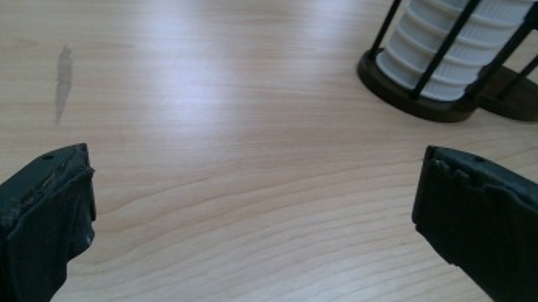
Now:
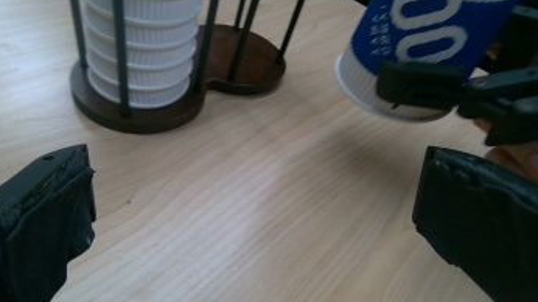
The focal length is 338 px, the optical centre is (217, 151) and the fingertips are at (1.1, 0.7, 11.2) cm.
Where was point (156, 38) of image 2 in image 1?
[480, 34]
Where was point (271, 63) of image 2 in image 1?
[537, 98]
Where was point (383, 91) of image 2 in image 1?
out of view
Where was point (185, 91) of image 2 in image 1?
[461, 96]
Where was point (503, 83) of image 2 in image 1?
out of view
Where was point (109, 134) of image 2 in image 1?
[393, 110]
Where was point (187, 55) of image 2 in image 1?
[485, 61]
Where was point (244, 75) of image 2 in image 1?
[514, 99]
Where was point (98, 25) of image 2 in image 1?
[424, 15]
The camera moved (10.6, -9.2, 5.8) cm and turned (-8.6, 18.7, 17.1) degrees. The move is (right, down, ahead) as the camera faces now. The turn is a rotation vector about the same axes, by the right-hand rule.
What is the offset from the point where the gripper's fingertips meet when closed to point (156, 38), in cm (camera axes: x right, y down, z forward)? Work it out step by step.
Same point in image 1: (480, 34)
Lens distortion: small
With the camera's turn undone = (480, 34) rotated by (8.6, -18.7, -17.1) degrees = (302, -54)
Disparity in x = 302 - 156 = 146 px
Pixels from centre = 302 - 217 = 85 px
Depth = (focal length * move right - pixels from centre * move ahead) / disparity = (338 * 10.6 - 85 * 5.8) / 146 = (3582.8 - 493) / 146 = 3089.8 / 146 = 21.2 cm
Right of the camera = (x - centre x) * depth / focal length = (156 - 217) * 21.2 / 338 = -3.8 cm
Down from the camera = (y - centre y) * depth / focal length = (38 - 151) * 21.2 / 338 = -7.1 cm
Offset = (right, down, depth) - fingertips = (-3.8, -7.1, 21.2) - (1.1, 0.7, 11.2) = (-4.9, -7.8, 10.0) cm
Would the fingertips close on that exact spot? no
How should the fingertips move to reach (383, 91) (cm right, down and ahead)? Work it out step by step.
Same point in image 1: out of view, so can't triangulate
Depth: about 18.6 cm
Right of the camera = (x - centre x) * depth / focal length = (383 - 217) * 18.6 / 338 = 9.1 cm
Down from the camera = (y - centre y) * depth / focal length = (91 - 151) * 18.6 / 338 = -3.3 cm
Offset = (right, down, depth) - fingertips = (9.1, -3.3, 18.6) - (1.1, 0.7, 11.2) = (8.0, -4.0, 7.4) cm
Would the fingertips close on that exact spot? no
